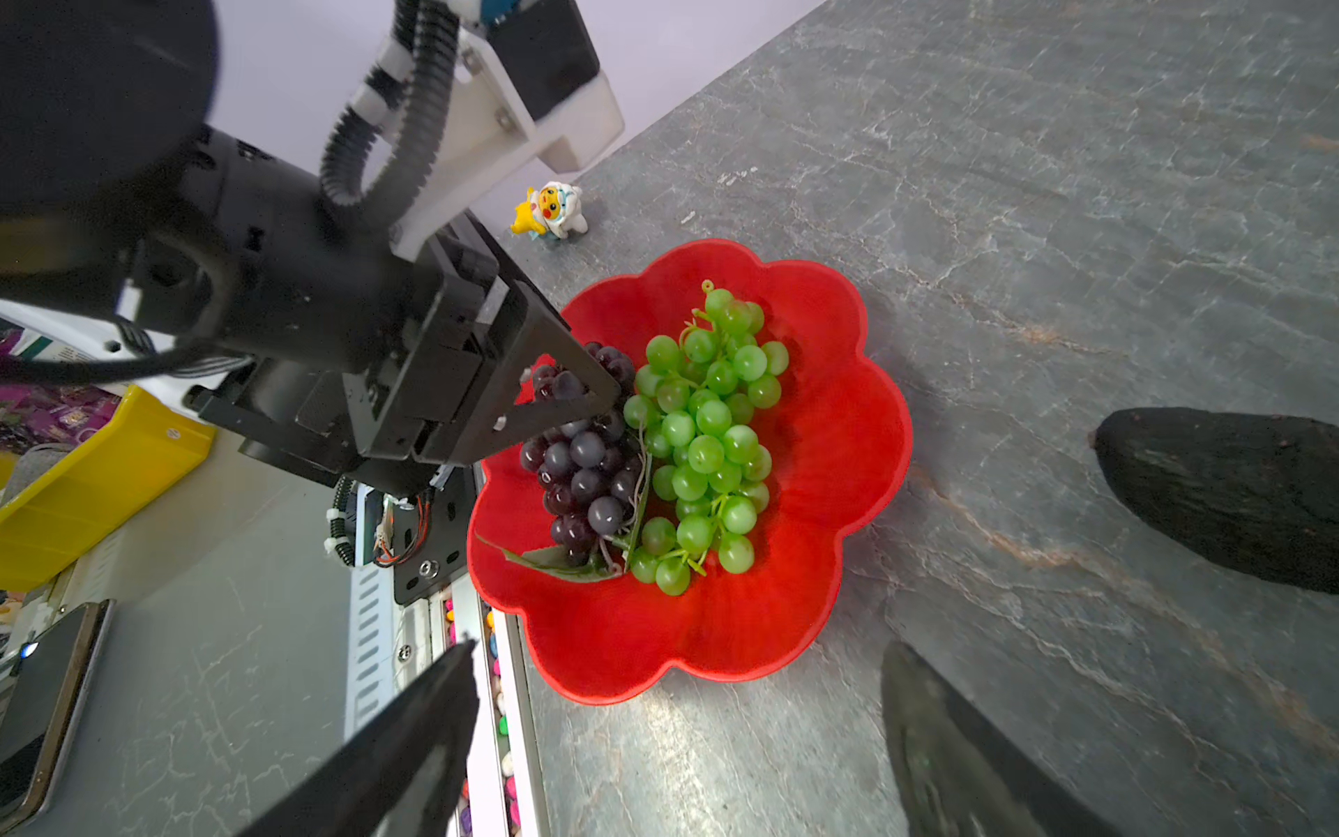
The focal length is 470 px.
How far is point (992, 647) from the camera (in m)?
0.20
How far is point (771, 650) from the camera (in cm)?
19.1
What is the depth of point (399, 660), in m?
0.31
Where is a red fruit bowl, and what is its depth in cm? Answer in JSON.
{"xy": [611, 632], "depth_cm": 24.0}
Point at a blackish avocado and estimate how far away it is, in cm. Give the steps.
Pixel: (1229, 480)
Edge pixels: (1212, 561), (1224, 413)
Size in pixels = √((1224 - 1212)² + (561 - 413)²) = 148 px
Real size ≈ 5.2 cm
Distance = focal length · real size / size in pixels = 470 · 5.2 / 148 = 16.5 cm
